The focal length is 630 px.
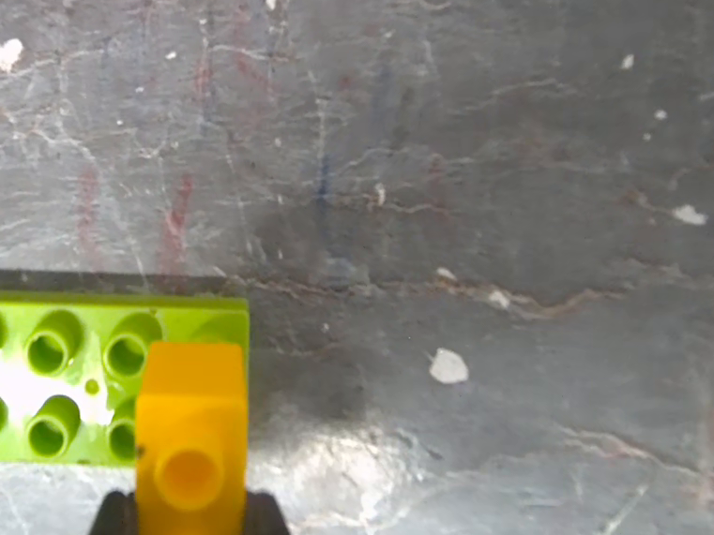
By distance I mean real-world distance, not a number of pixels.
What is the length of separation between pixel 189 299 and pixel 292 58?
5.0 cm

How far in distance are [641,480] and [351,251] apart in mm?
72

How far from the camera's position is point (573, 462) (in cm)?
15.0

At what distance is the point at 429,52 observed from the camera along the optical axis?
0.418 feet

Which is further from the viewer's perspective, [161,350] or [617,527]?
[617,527]

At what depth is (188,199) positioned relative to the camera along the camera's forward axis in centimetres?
12.5

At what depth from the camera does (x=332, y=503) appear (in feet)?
0.471

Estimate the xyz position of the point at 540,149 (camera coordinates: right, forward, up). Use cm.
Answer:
(3.5, 13.5, 2.3)

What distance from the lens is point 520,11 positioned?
12.9 cm

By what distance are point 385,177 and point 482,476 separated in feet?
0.201

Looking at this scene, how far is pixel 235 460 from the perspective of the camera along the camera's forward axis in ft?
0.291

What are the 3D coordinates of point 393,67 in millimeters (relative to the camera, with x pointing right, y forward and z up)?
(7, 127, 37)

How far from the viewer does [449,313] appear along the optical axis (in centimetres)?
13.9

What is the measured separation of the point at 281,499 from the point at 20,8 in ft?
0.362

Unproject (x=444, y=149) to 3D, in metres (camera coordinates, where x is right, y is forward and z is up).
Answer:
(0.016, 0.132, 0.023)

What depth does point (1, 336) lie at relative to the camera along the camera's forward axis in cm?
11.4

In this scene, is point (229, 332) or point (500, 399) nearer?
point (229, 332)

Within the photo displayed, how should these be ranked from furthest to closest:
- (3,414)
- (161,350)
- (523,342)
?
(523,342) → (3,414) → (161,350)

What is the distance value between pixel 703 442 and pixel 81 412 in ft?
0.407

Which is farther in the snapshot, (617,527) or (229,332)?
(617,527)

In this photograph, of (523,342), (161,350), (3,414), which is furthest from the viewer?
(523,342)

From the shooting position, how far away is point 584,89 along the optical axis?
0.134 m

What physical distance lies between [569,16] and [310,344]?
0.260 ft
